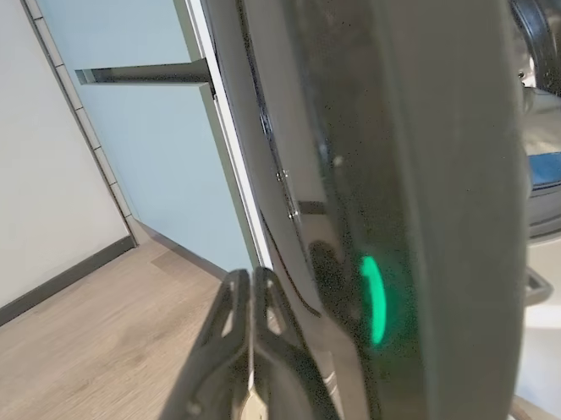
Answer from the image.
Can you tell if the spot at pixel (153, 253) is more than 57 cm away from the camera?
yes
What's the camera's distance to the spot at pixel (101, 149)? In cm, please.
104.3 cm
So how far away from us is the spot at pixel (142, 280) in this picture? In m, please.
0.999 m
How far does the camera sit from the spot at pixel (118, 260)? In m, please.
1.082 m
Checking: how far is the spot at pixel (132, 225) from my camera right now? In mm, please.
1189 mm
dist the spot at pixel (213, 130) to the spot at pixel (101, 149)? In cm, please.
58.5 cm
